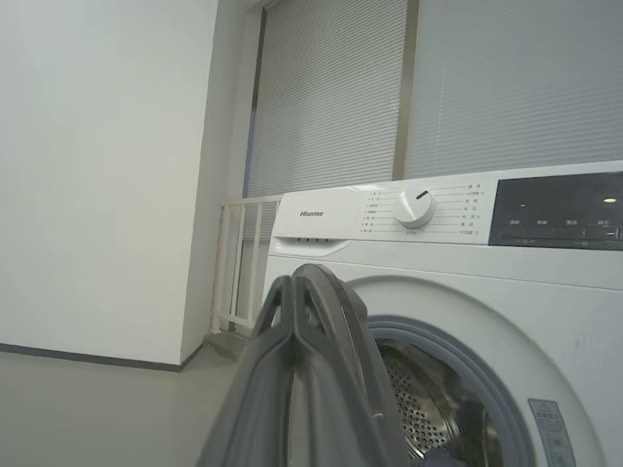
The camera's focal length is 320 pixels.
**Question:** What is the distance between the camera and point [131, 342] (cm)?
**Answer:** Close to 144.8 cm.

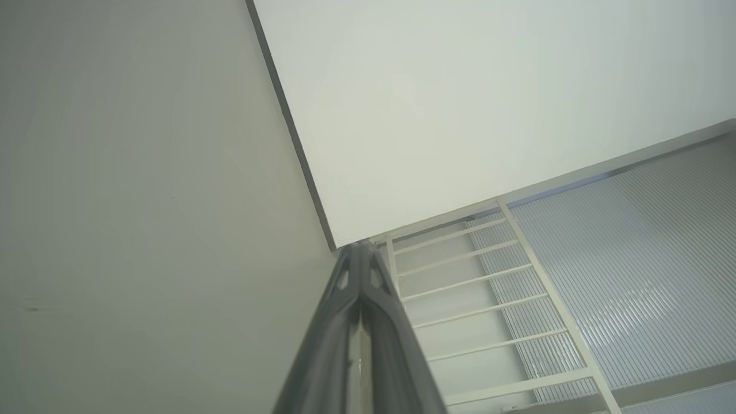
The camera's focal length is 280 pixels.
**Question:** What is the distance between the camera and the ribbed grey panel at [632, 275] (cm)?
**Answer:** Close to 110.3 cm.

